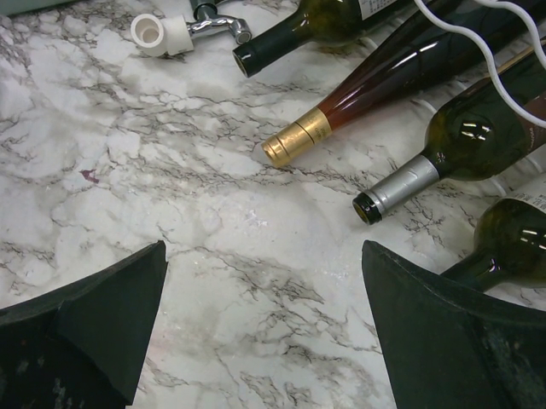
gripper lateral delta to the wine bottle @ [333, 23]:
Right by 6.1 cm
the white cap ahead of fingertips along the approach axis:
28.3 cm
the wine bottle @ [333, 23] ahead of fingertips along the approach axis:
25.0 cm
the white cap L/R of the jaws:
Left
